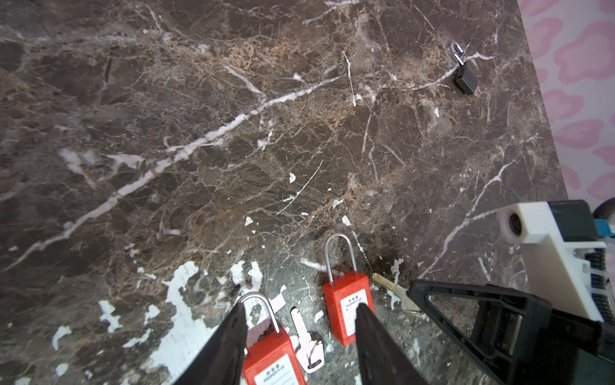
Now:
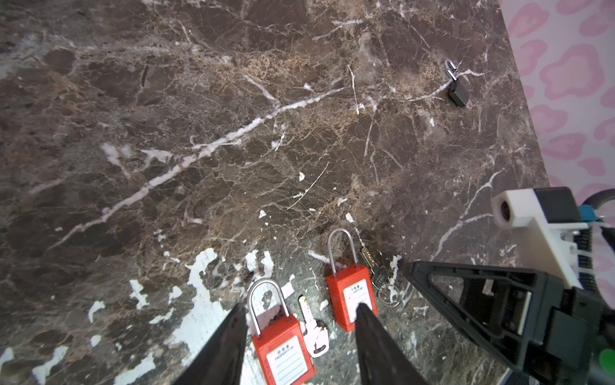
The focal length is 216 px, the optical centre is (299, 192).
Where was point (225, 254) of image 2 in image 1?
[207, 267]
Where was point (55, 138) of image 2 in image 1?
[4, 146]
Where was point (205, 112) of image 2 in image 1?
[180, 109]
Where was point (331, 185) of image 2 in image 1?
[325, 186]
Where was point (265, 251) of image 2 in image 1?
[253, 262]
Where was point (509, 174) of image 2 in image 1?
[520, 166]
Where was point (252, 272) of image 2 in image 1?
[238, 286]
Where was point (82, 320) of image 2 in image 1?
[45, 349]
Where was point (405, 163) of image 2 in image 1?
[408, 158]
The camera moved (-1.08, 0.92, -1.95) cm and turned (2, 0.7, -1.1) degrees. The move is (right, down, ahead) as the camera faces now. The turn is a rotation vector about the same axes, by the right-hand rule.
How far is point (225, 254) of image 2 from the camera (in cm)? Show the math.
In image 1: (207, 267)
Lens distortion: small
Without the rotation = (207, 267) rotated by (-2, -0.7, 1.1) degrees = (201, 274)
Disparity in x = 201 - 225 = -24 px
Pixels from centre = 201 - 299 = -98 px
Depth = (focal length * move right - pixels from centre * move ahead) / disparity = (216 * (-1.08) - (-98) * (-1.95)) / (-24) = (-233.28 - 191.1) / (-24) = -424.38 / (-24) = 17.7 cm
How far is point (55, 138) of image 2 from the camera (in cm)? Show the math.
In image 1: (4, 146)
Lens distortion: small
Without the rotation = (4, 146) rotated by (-2, -0.7, 1.1) degrees = (-1, 147)
Disparity in x = -1 - 55 = -56 px
Pixels from centre = -1 - 299 = -300 px
Depth = (focal length * move right - pixels from centre * move ahead) / disparity = (216 * (-1.08) - (-300) * (-1.95)) / (-56) = (-233.28 - 585) / (-56) = -818.28 / (-56) = 14.6 cm
